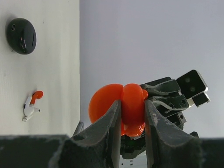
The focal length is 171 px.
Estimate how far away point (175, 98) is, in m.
0.248
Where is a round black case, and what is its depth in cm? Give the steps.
Pixel: (21, 35)
Endpoints: (20, 18), (20, 53)
Span in the image = 53 - 18 = 35 px
Actual span ≈ 4.7 cm
Depth = focal length * actual span / span in the image = 171 * 4.7 / 35 = 23.0 cm
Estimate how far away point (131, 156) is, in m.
0.360
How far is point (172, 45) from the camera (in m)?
0.835
